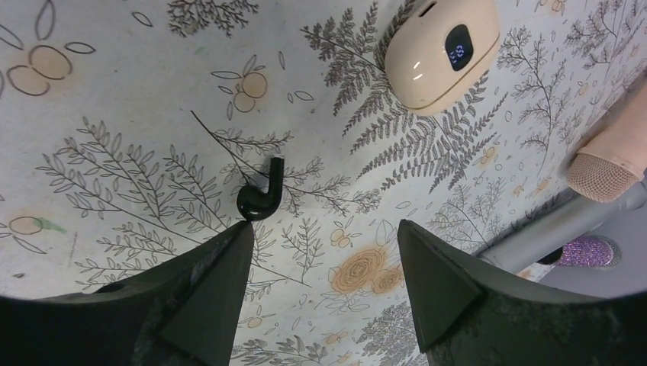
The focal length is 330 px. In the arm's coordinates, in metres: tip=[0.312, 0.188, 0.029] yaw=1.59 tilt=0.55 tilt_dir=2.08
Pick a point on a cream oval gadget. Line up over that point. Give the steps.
Cream oval gadget: at (443, 47)
Spot straight below the gripper: (300, 196)
Offset right in the picture ≈ 0.054 m
Offset up in the picture ≈ 0.070 m
Picture right, in the arm's axes = (cos(yaw), sin(yaw)) = (cos(1.59), sin(1.59)) = (-0.019, 1.000)
Picture up, in the arm's axes = (-sin(yaw), cos(yaw)) = (-1.000, -0.019)
Move = offset right · picture right + offset up · picture up = 0.054 · (-0.019, 1.000) + 0.070 · (-1.000, -0.019) = (-0.071, 0.053) m
Goal = tip + move = (0.312, 0.188) + (-0.071, 0.053) = (0.241, 0.241) m
Length of the move = √((-0.071)² + 0.053²) = 0.089 m
Lined up to begin with (within 0.02 m)? 0.089 ≥ 0.02, so no
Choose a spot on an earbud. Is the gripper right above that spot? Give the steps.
Earbud: at (257, 203)
Spot straight below the gripper: (300, 196)
Offset right in the picture ≈ -0.024 m
Offset up in the picture ≈ 0.007 m (measured parallel to the ground, though from here the point appears below the landing spot)
Picture right, in the arm's axes = (cos(yaw), sin(yaw)) = (cos(1.59), sin(1.59)) = (-0.019, 1.000)
Picture up, in the arm's axes = (-sin(yaw), cos(yaw)) = (-1.000, -0.019)
Move = offset right · picture right + offset up · picture up = -0.024 · (-0.019, 1.000) + 0.007 · (-1.000, -0.019) = (-0.007, -0.024) m
Goal = tip + move = (0.312, 0.188) + (-0.007, -0.024) = (0.305, 0.164) m
Length of the move = √((-0.007)² + (-0.024)²) = 0.025 m
Lined up (within 0.02 m)? 0.025 ≥ 0.02, so no
